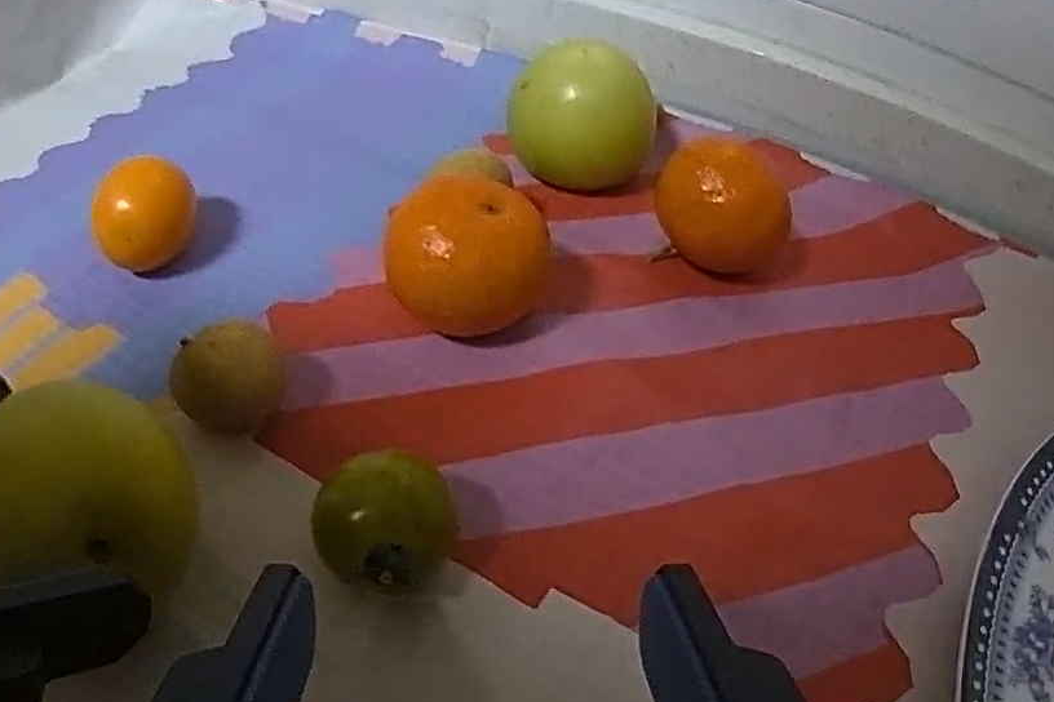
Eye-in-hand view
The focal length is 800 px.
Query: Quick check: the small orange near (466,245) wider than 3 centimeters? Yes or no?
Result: yes
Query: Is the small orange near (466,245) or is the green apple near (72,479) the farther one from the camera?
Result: the small orange
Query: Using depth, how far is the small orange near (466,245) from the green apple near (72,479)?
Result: 4.1 inches
